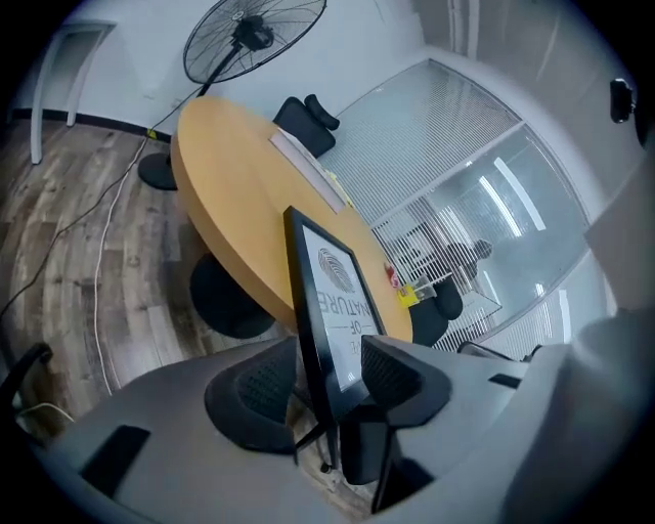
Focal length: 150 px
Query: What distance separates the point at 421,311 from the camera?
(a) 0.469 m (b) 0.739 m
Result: (b)
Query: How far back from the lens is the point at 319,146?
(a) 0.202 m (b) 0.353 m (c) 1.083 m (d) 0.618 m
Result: (c)
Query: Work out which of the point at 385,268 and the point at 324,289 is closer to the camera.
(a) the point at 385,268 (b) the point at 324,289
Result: (b)
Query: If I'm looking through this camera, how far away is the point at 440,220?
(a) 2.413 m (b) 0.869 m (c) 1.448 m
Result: (b)
